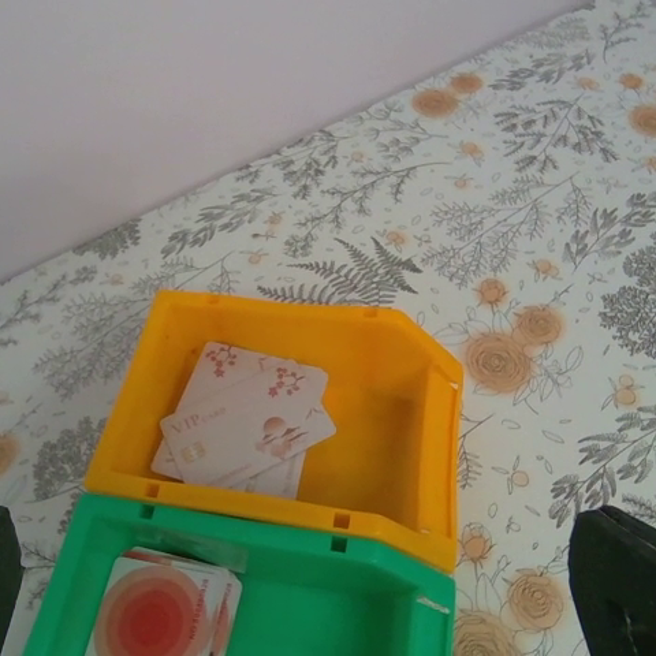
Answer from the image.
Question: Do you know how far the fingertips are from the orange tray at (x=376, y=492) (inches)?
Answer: 10.2

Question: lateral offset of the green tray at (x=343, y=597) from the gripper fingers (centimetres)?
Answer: 2.8 right

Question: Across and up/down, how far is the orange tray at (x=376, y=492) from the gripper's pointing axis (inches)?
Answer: 1.9 right, then 6.3 down

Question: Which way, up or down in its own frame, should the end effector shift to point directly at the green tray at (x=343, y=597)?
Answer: down

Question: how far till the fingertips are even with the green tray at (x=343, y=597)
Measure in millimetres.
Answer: 151

